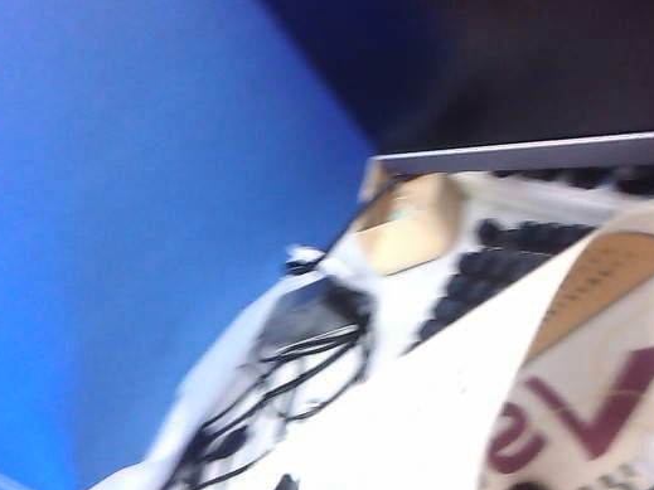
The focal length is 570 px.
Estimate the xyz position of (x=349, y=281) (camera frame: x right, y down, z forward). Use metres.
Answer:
(0.021, 0.035, 0.538)

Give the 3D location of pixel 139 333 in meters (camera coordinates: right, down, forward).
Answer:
(-0.180, 0.085, 0.558)

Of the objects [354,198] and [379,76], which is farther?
[354,198]

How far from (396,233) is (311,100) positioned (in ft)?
0.605

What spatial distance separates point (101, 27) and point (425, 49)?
332 mm

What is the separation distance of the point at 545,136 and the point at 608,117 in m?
0.036

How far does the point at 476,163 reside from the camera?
32.2cm

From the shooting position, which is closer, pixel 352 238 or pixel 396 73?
pixel 396 73

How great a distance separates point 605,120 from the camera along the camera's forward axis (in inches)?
9.38

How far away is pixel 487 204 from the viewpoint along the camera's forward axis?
1.580ft

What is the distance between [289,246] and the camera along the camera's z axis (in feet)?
1.985

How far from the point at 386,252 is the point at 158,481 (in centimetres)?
29.3

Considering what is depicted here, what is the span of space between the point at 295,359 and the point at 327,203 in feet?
0.600

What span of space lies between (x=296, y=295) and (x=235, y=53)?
232 millimetres

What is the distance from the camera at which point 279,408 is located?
1.617ft

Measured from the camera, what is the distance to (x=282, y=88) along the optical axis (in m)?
0.573

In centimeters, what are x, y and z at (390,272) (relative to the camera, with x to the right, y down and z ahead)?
(5.7, 2.5, 51.7)

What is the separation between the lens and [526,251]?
37.4cm

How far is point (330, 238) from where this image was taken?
0.631 m

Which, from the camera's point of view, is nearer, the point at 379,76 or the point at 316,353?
the point at 379,76

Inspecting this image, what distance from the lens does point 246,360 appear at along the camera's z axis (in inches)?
22.23
